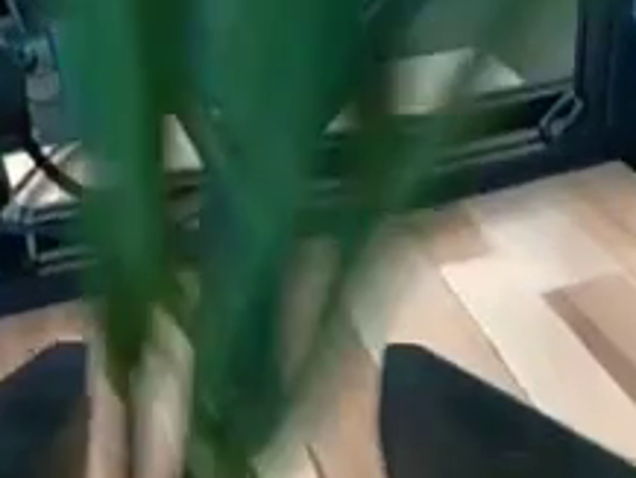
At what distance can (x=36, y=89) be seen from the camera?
0.453m

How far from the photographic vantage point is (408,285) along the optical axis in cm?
48.7

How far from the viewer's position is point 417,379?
9.8 centimetres

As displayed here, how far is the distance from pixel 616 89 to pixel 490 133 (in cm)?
7.1

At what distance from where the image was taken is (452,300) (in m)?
0.475

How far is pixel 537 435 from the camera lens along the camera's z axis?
86 millimetres

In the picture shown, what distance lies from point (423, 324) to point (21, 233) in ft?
0.702

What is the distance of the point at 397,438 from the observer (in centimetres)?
10.2

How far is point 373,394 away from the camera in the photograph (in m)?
0.426

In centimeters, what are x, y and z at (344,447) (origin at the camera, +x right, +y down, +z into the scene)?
(0.9, 8.6, 40.2)

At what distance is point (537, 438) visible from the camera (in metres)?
0.085

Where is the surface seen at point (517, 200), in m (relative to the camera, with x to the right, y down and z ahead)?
(0.105, -0.021, 0.540)

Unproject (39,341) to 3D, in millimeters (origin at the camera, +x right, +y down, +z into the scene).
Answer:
(-143, 53, 474)

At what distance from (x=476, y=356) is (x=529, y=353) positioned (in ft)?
0.074

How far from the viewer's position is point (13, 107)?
44.2 cm
